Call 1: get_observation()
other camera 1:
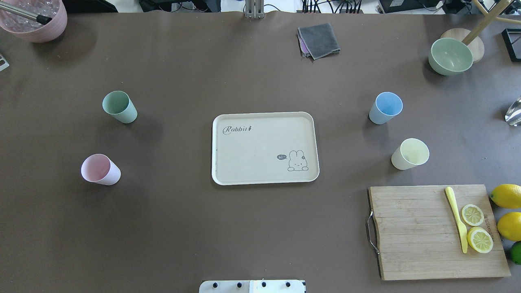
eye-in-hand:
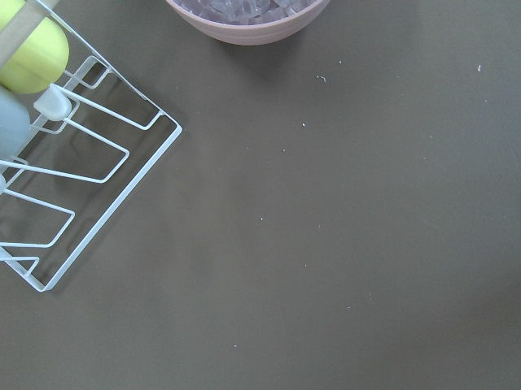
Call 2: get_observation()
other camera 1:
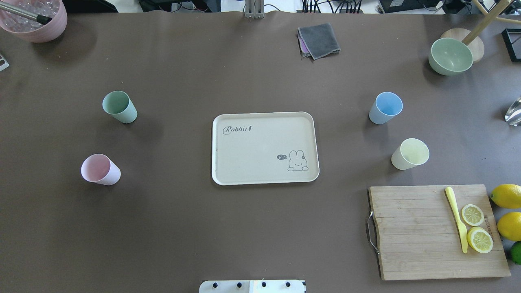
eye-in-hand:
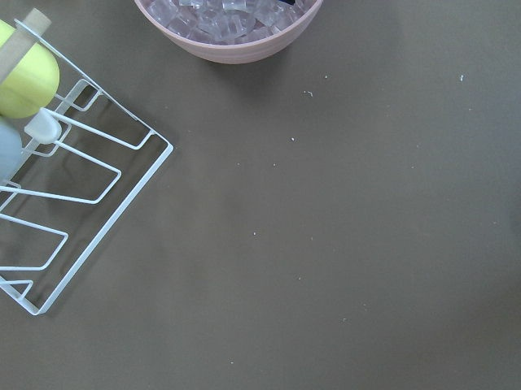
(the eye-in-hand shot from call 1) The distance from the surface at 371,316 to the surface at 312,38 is 30.1 cm.
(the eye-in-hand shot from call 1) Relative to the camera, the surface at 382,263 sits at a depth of 38.6 cm.
